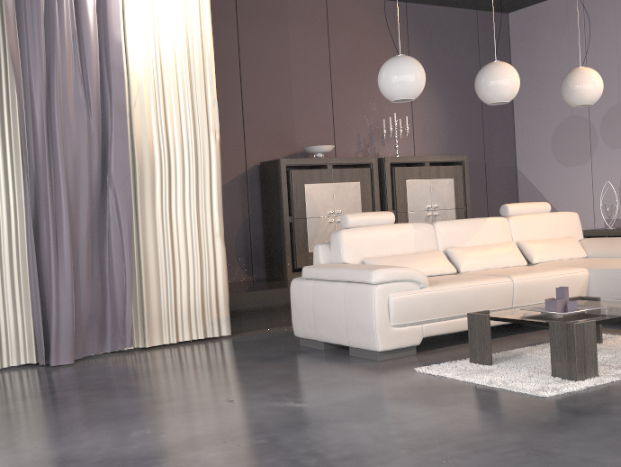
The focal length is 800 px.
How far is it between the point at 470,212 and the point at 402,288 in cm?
378

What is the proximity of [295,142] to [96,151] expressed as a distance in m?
2.69

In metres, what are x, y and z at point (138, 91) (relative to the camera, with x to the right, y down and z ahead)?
(-1.20, -0.99, 5.50)

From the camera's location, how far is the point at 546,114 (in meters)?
8.76

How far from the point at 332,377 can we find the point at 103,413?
1209 mm

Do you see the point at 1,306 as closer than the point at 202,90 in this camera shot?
Yes

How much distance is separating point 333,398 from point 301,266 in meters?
3.40

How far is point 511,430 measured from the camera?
3.04 m

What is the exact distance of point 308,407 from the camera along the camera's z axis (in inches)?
141

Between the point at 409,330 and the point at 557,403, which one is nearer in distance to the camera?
the point at 557,403

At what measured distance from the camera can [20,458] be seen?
2.99 m

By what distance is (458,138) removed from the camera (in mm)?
8687

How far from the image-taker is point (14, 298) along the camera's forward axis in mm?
5044

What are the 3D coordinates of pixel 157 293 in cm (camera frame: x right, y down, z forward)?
(-108, 42, 556)

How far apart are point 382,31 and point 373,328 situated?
14.6ft

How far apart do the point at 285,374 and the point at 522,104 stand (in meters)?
5.75

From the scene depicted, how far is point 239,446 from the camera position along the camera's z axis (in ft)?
9.86

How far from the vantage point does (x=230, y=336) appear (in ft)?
19.3

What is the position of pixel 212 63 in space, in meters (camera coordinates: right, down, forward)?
(-0.72, -1.24, 5.82)

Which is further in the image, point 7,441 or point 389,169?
point 389,169

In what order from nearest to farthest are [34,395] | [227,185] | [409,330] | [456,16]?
[34,395], [409,330], [227,185], [456,16]

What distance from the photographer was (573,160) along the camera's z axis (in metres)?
8.50

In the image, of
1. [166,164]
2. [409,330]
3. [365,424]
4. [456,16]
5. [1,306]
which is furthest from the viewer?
[456,16]
